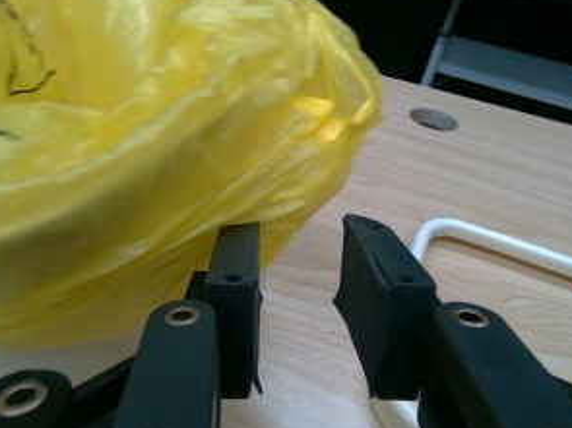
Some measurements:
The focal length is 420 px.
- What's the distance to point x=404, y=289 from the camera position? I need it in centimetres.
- Close to 7 cm.
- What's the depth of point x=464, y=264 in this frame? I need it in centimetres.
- Depth: 27 cm.
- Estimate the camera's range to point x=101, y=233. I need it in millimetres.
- It's about 87 mm away.
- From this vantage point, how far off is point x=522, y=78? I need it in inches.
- Close to 65 in.
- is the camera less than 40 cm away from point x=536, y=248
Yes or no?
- Yes
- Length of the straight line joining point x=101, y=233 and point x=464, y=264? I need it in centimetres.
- I get 24 cm.
